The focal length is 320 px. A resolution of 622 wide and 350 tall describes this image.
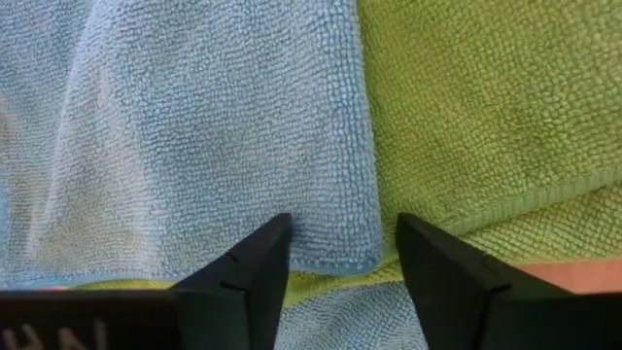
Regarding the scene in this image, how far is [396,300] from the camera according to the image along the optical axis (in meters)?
0.110

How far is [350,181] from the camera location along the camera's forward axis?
0.098 meters

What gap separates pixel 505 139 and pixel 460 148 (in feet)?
0.041

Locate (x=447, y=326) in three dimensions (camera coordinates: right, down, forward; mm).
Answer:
(31, 35, 73)

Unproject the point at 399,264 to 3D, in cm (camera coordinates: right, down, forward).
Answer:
(2.9, 2.9, 10.5)

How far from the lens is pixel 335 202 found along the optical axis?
100mm

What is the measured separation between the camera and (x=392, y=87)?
0.099 meters

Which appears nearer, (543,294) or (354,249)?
(543,294)

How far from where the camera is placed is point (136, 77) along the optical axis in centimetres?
11.6

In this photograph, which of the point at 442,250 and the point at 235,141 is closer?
the point at 442,250

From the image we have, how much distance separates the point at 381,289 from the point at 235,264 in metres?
0.062

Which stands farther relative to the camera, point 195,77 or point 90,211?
point 90,211

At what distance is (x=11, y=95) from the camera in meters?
0.153

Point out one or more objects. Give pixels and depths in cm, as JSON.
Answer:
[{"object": "lime green towel", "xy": [486, 108], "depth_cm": 9.1}]

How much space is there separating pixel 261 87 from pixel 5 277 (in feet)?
0.588

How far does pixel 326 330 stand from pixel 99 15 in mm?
150

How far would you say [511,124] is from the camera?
0.089m

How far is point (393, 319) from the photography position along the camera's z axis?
111mm
